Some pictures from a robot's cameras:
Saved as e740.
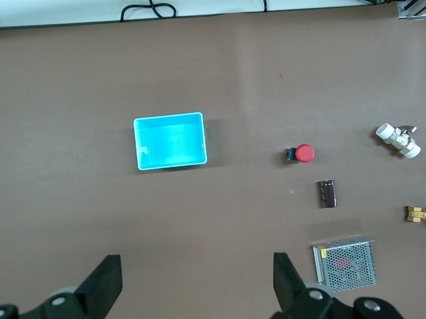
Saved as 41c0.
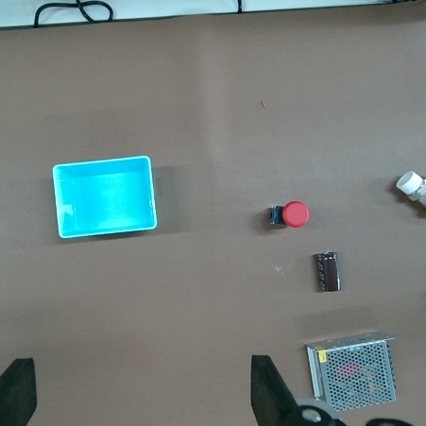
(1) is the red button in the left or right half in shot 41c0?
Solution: right
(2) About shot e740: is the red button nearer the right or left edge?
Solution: right
